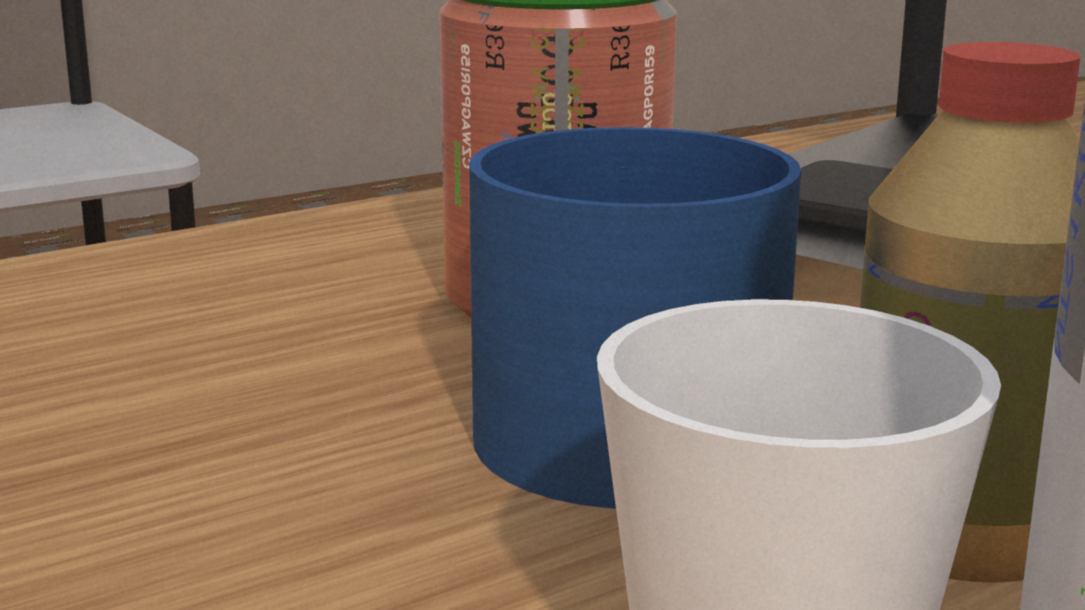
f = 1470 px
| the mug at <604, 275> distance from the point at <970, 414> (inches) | 5.2 |
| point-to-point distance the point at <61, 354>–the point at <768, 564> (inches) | 12.3 |
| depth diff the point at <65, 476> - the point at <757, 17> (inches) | -138.5 |
